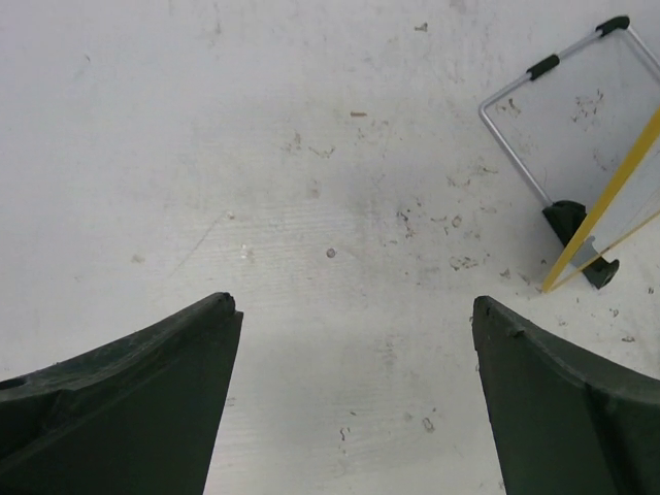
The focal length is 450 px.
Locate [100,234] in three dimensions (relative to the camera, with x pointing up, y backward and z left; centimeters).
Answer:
(0.9, -32.9, 16.1)

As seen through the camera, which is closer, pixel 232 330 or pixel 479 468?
pixel 232 330

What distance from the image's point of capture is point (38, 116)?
1.108 feet

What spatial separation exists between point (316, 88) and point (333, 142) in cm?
4.5

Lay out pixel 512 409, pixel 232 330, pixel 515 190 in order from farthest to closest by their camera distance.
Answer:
pixel 515 190, pixel 232 330, pixel 512 409

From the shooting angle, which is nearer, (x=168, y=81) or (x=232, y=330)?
(x=232, y=330)

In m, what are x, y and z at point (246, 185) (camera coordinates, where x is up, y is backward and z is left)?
(0.046, -0.336, 0.060)

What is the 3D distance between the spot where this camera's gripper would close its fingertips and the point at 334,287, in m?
0.181

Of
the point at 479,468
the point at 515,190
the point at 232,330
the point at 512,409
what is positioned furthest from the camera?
the point at 515,190

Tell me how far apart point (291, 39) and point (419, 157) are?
135mm

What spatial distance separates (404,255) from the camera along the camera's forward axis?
0.334m

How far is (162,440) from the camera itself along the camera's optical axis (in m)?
0.099

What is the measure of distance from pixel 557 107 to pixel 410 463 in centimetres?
30.2

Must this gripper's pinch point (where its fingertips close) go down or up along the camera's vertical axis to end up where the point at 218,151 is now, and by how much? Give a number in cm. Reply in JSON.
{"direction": "up", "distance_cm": 9.0}

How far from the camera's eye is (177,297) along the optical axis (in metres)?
0.325

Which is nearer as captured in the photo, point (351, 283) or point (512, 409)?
point (512, 409)

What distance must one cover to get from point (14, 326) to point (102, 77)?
0.611 feet

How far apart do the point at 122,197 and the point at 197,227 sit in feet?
0.188

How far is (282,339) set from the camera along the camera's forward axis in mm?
324

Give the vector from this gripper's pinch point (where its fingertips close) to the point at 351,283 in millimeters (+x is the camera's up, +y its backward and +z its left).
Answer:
(-8, -181, -9)

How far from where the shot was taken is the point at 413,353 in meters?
0.325

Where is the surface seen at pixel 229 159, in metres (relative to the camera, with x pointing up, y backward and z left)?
(0.065, -0.338, 0.073)

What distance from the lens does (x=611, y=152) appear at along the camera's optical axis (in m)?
0.349

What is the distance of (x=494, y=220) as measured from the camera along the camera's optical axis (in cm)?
33.9

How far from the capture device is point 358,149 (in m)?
0.342

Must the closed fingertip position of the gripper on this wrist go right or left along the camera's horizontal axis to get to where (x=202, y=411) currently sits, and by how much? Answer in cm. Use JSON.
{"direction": "left", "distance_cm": 4.1}

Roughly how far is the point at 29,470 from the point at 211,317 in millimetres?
64
